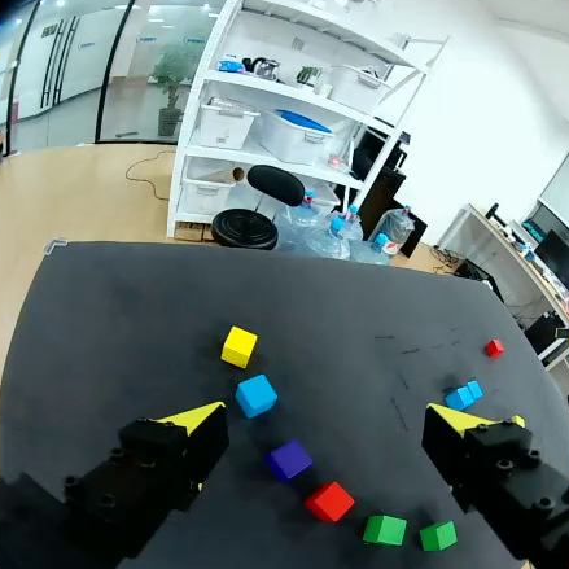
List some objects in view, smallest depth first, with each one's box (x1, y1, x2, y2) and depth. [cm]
green cube: [363, 515, 407, 546], 19.6 cm
red cube: [305, 482, 355, 522], 20.3 cm
purple cube: [266, 439, 312, 481], 21.8 cm
blue cube: [236, 375, 277, 419], 24.6 cm
yellow cube: [220, 327, 258, 368], 27.7 cm
blue cube: [445, 386, 474, 411], 36.6 cm
red cube: [485, 340, 505, 359], 52.2 cm
white metal shelf: [202, 70, 391, 132], 90.1 cm
white plastic storage bin: [200, 97, 259, 149], 101.9 cm
white plastic storage bin: [331, 65, 391, 114], 109.0 cm
white plastic storage bin: [259, 110, 333, 165], 115.3 cm
white metal shelf: [184, 130, 364, 189], 120.6 cm
white plastic storage bin: [178, 179, 235, 215], 126.4 cm
clear plastic water bottle: [301, 218, 350, 259], 127.3 cm
clear plastic water bottle: [350, 233, 390, 266], 144.7 cm
clear plastic water bottle: [369, 206, 415, 255], 196.8 cm

